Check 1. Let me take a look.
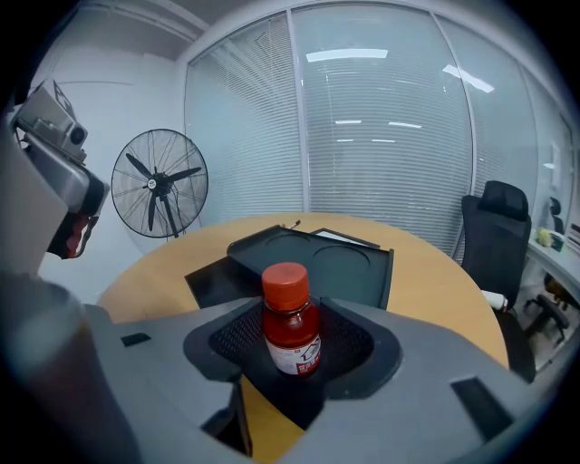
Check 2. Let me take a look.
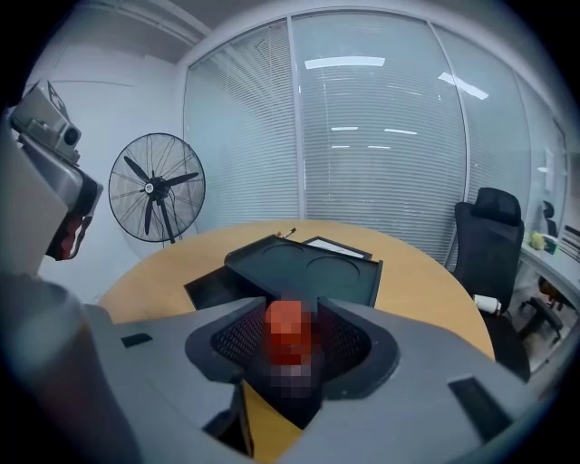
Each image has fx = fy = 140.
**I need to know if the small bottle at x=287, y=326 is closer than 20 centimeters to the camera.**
yes

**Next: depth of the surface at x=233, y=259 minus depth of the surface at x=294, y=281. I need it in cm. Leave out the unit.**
5.6

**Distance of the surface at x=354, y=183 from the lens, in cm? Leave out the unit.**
72.9

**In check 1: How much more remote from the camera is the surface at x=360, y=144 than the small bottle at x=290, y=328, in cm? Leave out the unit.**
54.1

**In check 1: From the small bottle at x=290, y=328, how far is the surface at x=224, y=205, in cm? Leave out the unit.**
116.1

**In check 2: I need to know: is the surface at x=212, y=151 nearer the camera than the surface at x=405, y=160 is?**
no

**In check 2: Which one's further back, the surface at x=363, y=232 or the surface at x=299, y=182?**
surface at x=299, y=182

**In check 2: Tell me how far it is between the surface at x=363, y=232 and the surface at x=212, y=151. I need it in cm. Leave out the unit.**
119.5

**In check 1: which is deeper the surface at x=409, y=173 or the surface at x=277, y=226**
surface at x=409, y=173

